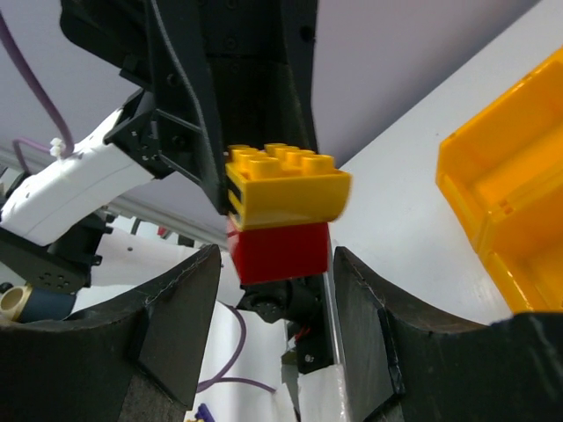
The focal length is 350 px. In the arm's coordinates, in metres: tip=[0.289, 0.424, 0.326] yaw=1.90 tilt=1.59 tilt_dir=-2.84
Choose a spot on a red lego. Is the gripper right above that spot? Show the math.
Red lego: at (280, 251)
Spot straight below the gripper: (552, 385)
Offset right in the image ≈ 0.022 m (measured in the arm's xy plane; from this camera angle, the point appears left of the landing spot)
Offset up in the image ≈ -0.018 m (measured in the arm's xy plane; from this camera angle, the point appears above the landing spot)
Image right, in the arm's axes = (cos(yaw), sin(yaw)) = (cos(1.90), sin(1.90)) = (-0.323, 0.946)
Image up, in the arm's axes = (-sin(yaw), cos(yaw)) = (-0.946, -0.323)
Move = offset right * image right + offset up * image up = 0.022 * (-0.323, 0.946) + (-0.018) * (-0.946, -0.323) = (0.010, 0.027) m
Target = tip + move = (0.289, 0.424) + (0.010, 0.027) = (0.299, 0.451) m
Length of the move = sqrt(0.010^2 + 0.027^2) = 0.029 m
Lined up (within 0.02 m)? 0.029 >= 0.02, so no
